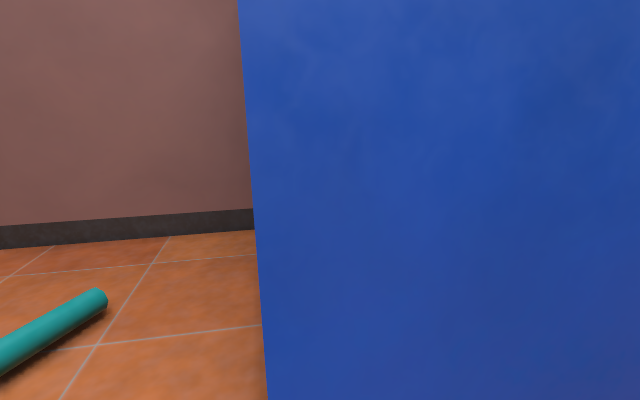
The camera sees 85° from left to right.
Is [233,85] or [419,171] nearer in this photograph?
[419,171]

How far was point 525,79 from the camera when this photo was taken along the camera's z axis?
1.003ft

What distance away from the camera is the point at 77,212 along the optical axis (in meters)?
1.428

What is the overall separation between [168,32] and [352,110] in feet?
4.336

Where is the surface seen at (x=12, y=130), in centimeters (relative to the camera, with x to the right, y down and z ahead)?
(-115.7, -26.1, 131.6)

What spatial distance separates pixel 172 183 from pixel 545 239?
139.9 centimetres

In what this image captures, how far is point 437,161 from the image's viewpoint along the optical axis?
311mm

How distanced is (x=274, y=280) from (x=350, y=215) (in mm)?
89

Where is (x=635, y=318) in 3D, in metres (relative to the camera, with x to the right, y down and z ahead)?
(0.362, 0.136, 0.402)

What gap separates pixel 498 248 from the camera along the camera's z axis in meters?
0.345

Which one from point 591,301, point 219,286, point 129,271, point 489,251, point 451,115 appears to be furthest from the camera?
point 129,271

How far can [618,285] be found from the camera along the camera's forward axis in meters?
0.385

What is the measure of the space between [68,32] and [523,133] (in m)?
1.551

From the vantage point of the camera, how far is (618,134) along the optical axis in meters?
0.336

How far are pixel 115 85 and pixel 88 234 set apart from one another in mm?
621

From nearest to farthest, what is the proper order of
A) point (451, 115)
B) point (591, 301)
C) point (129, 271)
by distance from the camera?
point (451, 115) → point (591, 301) → point (129, 271)

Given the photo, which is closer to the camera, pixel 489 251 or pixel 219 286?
pixel 489 251

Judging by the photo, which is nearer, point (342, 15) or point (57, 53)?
point (342, 15)

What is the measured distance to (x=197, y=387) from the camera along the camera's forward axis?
688 mm

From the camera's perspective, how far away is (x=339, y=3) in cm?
26.5

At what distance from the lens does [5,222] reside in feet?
4.564

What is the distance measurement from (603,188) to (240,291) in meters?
0.914

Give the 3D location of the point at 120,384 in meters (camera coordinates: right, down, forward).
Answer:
(-0.399, 0.369, 0.700)
